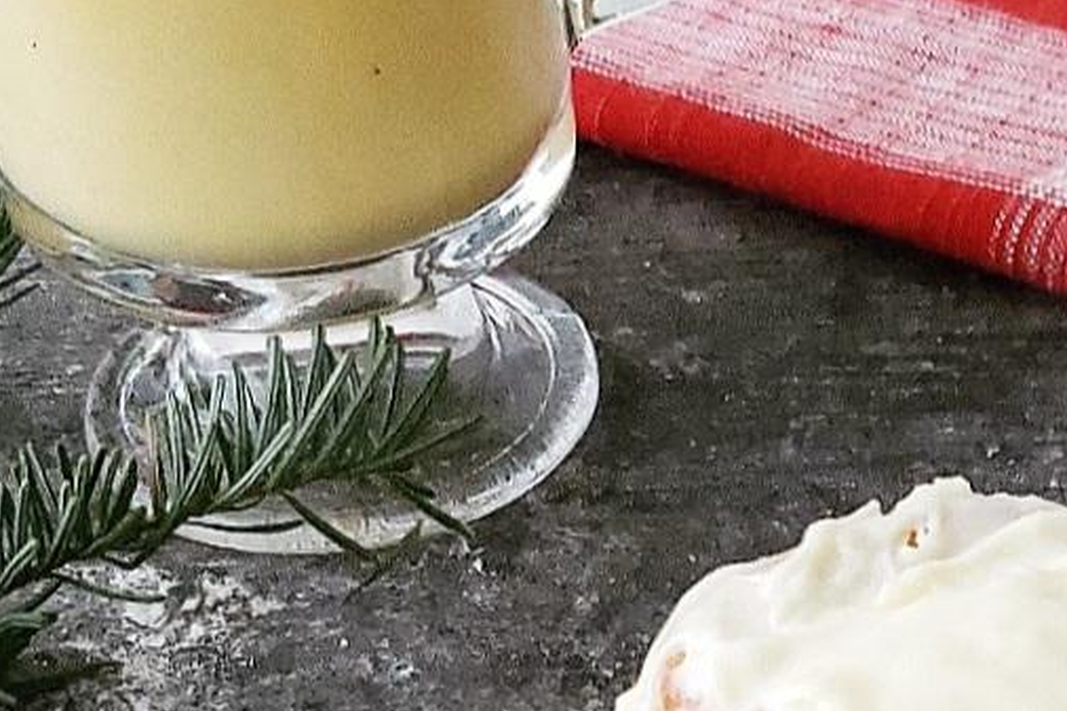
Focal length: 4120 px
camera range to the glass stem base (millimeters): 531
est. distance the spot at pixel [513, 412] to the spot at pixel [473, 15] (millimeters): 68
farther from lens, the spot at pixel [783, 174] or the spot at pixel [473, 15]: spot at pixel [783, 174]
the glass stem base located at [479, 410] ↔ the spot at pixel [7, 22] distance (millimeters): 86
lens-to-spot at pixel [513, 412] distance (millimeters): 531
